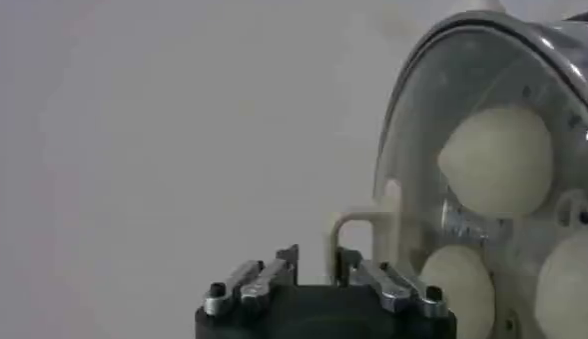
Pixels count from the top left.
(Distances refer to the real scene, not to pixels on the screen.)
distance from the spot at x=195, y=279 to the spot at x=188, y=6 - 41.5 centimeters
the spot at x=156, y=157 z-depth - 50.4 centimeters
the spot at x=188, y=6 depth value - 51.1 centimeters
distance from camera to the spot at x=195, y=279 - 49.0 centimeters
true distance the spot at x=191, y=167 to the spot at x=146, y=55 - 18.6 centimeters
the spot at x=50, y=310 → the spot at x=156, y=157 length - 26.8 centimeters
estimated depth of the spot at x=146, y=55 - 51.0 centimeters
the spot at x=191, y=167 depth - 50.3 centimeters
